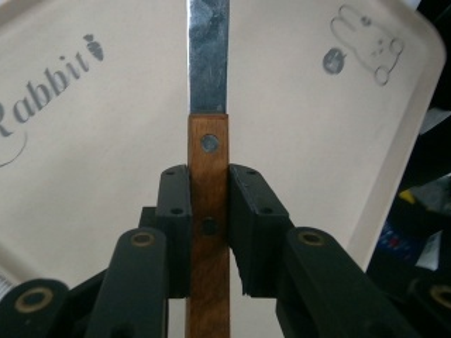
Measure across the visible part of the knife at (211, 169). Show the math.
Actual size ≈ 1.1 cm
Edges: (189, 169), (227, 169)
Size in pixels = 227 - 189 = 38 px
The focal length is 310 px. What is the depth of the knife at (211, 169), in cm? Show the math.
Distance = focal length · actual size / size in pixels = 310 · 1.1 / 38 = 9.0 cm
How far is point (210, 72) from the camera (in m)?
0.094
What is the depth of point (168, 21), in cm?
21.8
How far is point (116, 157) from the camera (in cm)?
17.7
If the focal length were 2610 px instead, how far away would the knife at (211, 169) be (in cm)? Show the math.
Distance = focal length · actual size / size in pixels = 2610 · 1.1 / 38 = 75.6 cm
